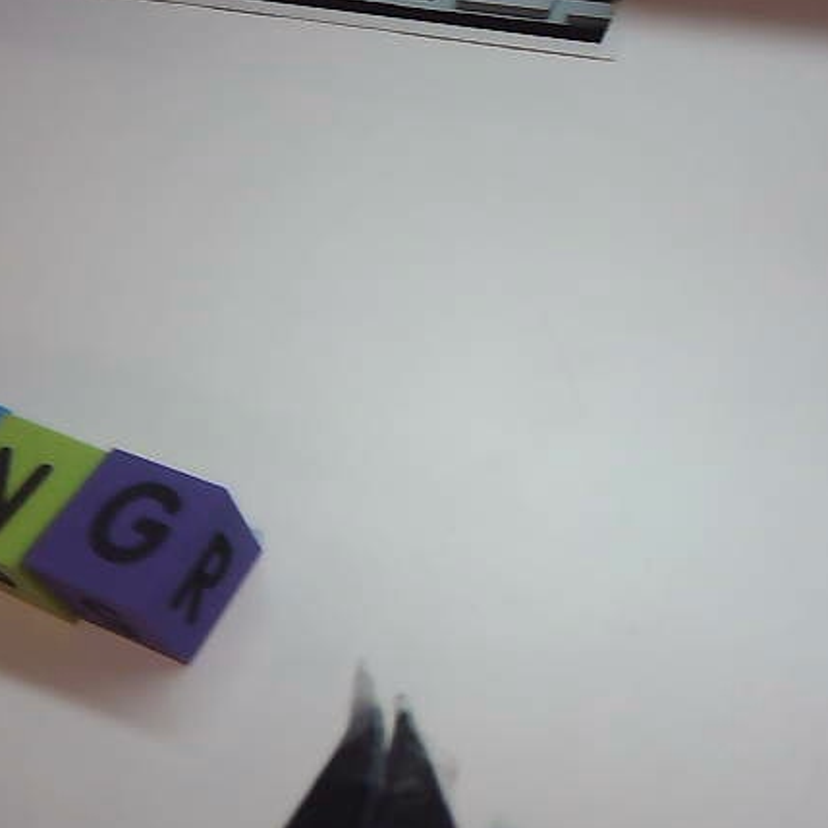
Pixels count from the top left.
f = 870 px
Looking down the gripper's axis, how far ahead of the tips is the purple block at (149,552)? around 160 millimetres
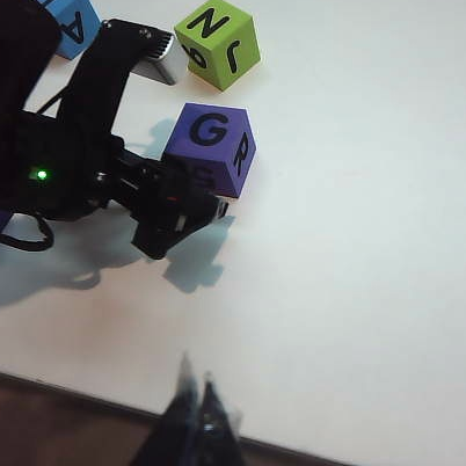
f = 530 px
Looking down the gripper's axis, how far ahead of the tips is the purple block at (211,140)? around 286 millimetres
